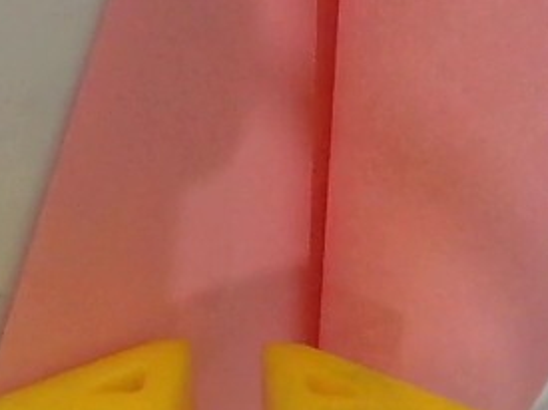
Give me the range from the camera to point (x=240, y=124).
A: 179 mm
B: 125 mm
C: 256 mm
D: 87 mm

D: 87 mm

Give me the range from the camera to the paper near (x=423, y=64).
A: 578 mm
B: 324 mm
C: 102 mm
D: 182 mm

C: 102 mm

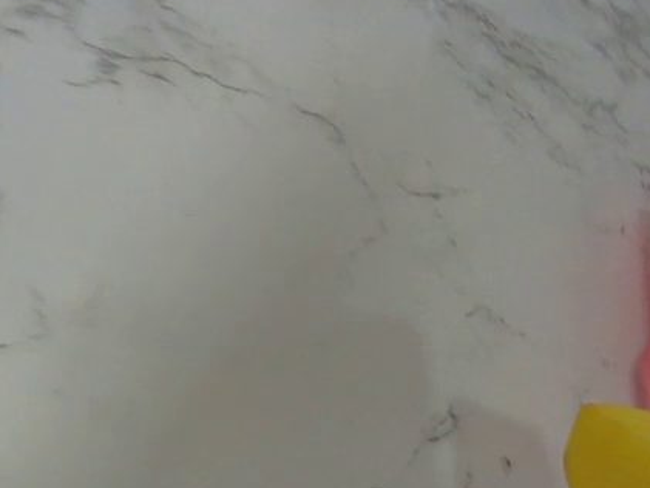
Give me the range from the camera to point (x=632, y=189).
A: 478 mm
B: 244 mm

B: 244 mm

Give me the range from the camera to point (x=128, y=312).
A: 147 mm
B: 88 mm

A: 147 mm

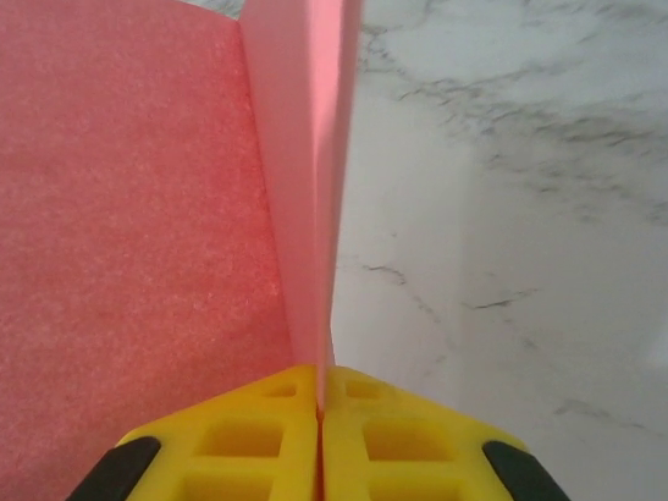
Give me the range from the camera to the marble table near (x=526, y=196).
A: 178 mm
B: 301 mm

A: 178 mm

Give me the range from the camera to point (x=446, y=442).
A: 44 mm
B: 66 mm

B: 66 mm

